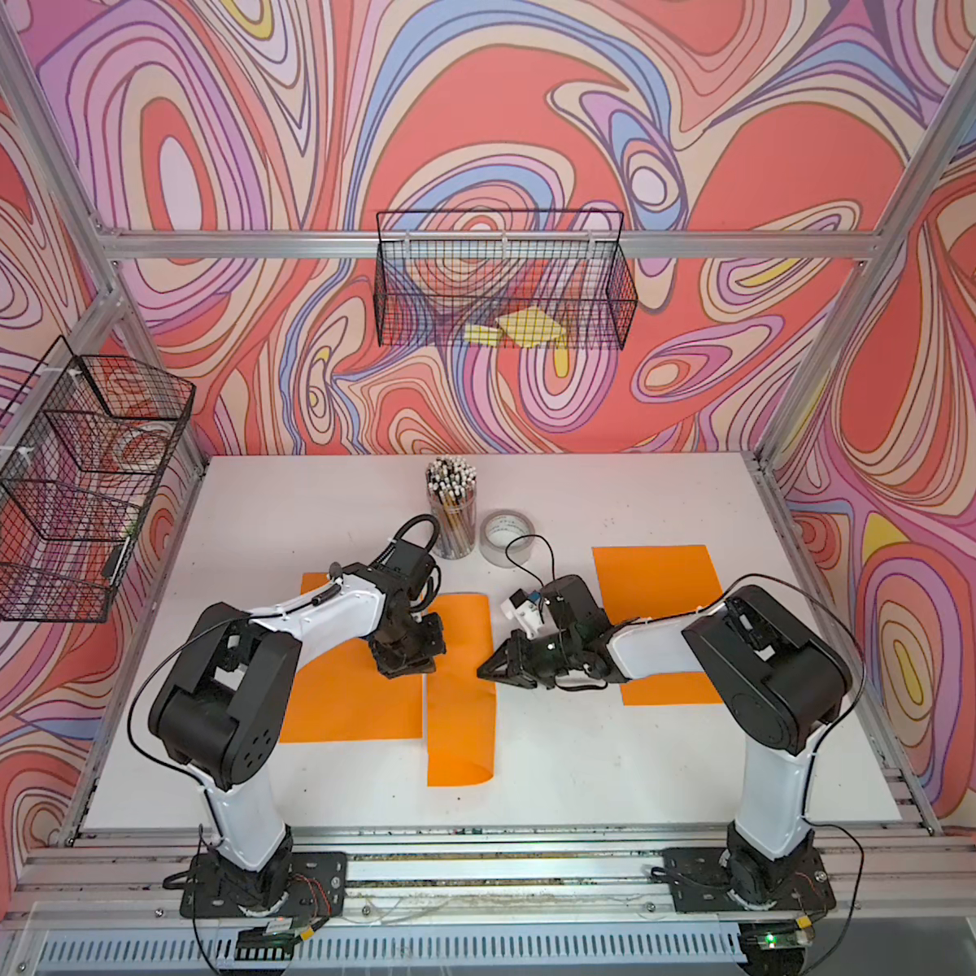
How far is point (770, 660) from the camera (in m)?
0.55
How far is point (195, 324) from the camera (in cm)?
103.3
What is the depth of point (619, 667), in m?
0.73
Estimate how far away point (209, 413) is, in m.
1.19
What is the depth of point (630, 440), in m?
1.25
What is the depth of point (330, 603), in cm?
60.7
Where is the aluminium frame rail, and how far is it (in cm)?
(592, 873), 77.2 cm
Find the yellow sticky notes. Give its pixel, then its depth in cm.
(529, 324), 93.3 cm
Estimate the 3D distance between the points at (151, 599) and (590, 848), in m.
0.83
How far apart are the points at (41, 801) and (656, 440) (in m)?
1.21
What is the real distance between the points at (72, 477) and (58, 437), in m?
0.06
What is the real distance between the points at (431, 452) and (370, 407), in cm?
16.4
